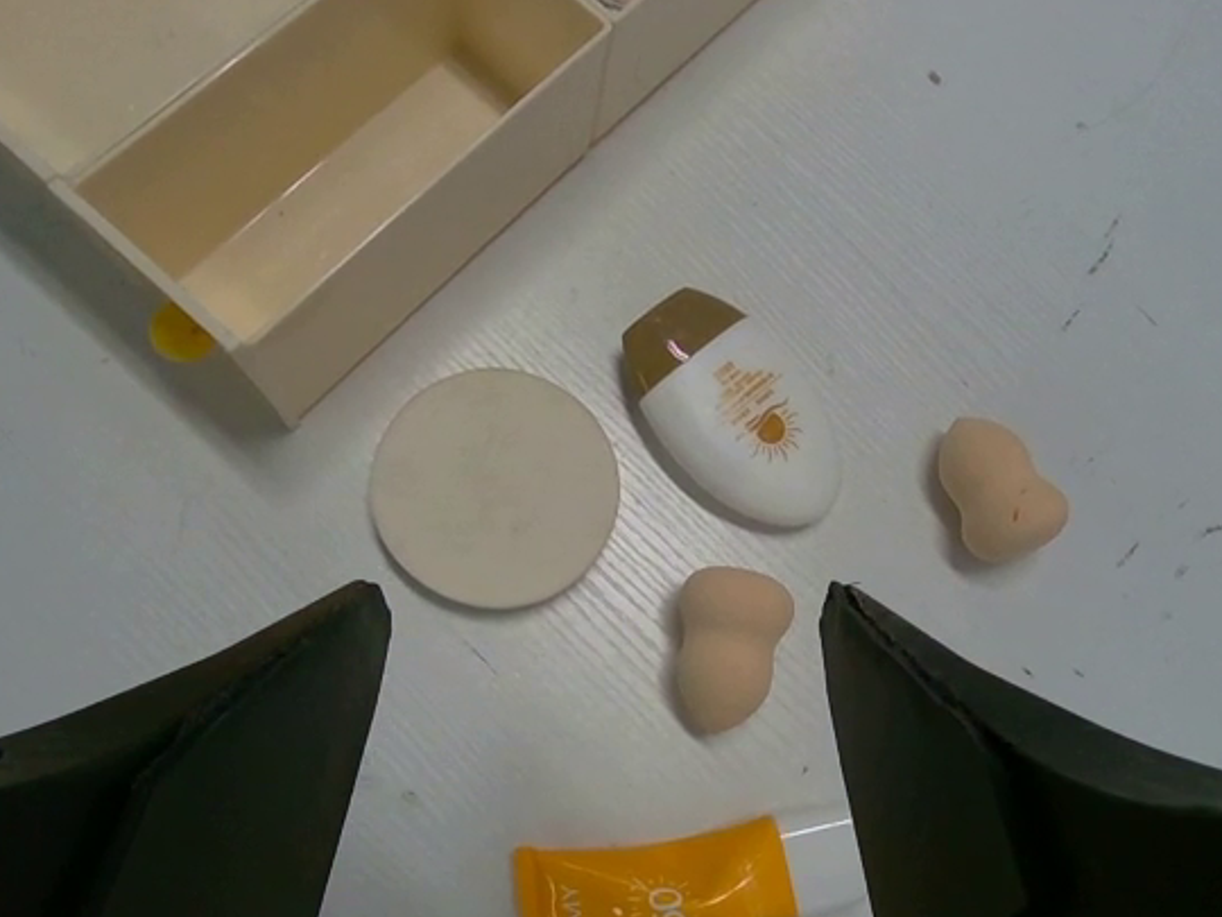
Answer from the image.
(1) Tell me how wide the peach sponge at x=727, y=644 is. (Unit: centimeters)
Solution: 3.4 centimeters
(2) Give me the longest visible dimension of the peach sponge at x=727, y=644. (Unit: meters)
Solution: 0.054 meters
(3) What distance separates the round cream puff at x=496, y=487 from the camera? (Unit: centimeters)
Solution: 31.6 centimeters
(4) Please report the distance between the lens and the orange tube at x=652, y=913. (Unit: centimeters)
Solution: 27.8 centimeters
